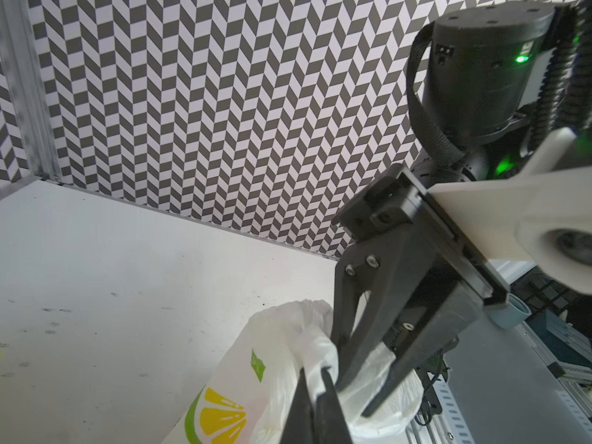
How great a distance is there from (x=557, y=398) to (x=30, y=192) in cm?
117.8

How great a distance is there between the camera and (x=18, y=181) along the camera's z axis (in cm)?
47.3

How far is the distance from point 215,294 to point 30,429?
0.244m

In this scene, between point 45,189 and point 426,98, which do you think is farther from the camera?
point 45,189

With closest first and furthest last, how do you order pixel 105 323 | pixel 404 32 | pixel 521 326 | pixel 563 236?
1. pixel 563 236
2. pixel 105 323
3. pixel 404 32
4. pixel 521 326

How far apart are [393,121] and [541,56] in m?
0.424

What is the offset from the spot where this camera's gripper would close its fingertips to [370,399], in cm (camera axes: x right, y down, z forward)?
(3.6, 3.0, 3.1)

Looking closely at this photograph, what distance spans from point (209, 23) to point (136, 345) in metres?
0.481

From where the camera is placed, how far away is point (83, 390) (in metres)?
0.278

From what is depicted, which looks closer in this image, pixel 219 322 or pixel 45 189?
pixel 219 322

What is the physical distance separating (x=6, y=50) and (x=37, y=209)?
0.233 meters

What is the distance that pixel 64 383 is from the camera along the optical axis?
0.909 ft

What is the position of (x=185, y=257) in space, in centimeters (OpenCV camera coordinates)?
(-21.5, 6.8, 48.8)

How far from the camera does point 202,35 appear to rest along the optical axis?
1.448 feet

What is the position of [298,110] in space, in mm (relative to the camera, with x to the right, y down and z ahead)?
(6, -206, 507)

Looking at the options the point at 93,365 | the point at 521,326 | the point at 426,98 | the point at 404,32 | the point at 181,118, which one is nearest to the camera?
the point at 426,98

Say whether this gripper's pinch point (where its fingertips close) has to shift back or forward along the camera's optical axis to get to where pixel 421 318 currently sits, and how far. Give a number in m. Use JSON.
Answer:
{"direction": "forward", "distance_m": 0.033}

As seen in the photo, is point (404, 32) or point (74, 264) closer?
point (74, 264)

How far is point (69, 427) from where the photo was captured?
0.824 ft

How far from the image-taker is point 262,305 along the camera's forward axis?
0.458 metres

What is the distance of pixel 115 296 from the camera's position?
37.9cm

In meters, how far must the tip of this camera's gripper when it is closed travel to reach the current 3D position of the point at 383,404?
0.070

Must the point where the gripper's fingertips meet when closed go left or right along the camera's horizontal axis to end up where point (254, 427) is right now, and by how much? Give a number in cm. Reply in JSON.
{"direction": "left", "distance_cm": 2.2}

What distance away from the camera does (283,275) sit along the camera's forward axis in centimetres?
54.4

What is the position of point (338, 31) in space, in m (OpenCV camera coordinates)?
(0.074, -0.305, 0.444)

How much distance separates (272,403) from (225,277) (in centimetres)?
39.2

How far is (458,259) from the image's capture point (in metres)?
0.121
